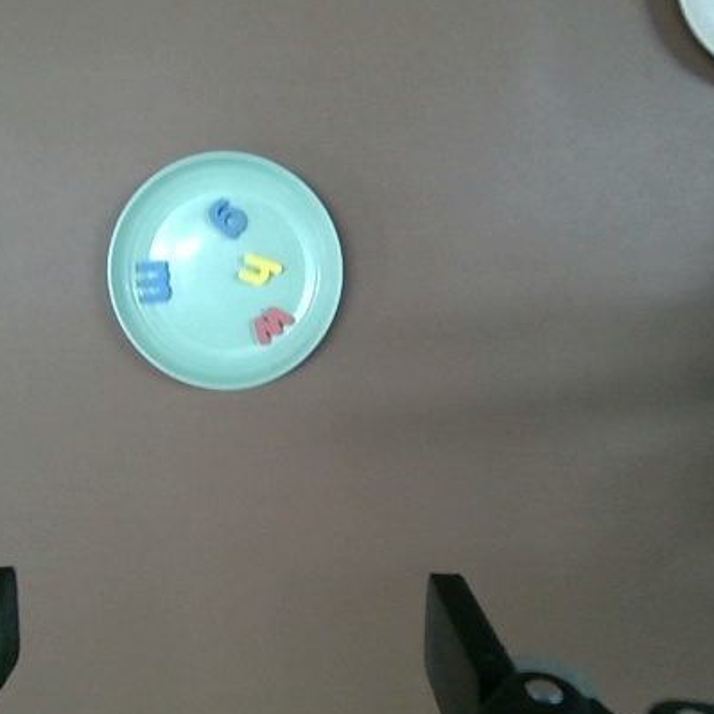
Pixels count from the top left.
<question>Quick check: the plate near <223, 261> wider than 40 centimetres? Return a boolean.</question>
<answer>false</answer>
